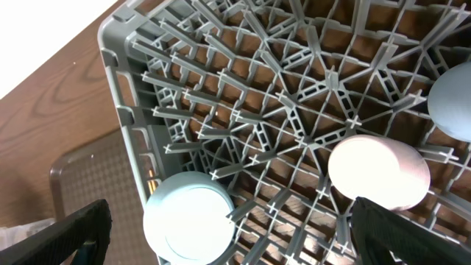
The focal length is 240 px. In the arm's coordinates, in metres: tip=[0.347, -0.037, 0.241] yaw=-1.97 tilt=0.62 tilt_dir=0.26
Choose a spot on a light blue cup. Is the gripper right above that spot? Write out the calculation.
Light blue cup: pixel (450, 92)
Going straight down, the gripper lands at: (307, 166)
Offset right in the picture ≈ 0.130 m
Offset up in the picture ≈ 0.076 m
Picture right, in the arm's axes = (cos(yaw), sin(yaw)) = (cos(-1.97), sin(-1.97)) = (-0.389, -0.921)
Picture up, in the arm's axes = (-sin(yaw), cos(yaw)) = (0.921, -0.389)
Move = offset right × picture right + offset up × picture up = 0.130 × (-0.389, -0.921) + 0.076 × (0.921, -0.389) = (0.019, -0.149) m
New position = tip + move = (0.347, -0.037) + (0.019, -0.149) = (0.366, -0.186) m
Length of the move = √(0.019² + (-0.149)²) = 0.150 m
Lined up (within 0.02 m)? 0.150 ≥ 0.02, so no
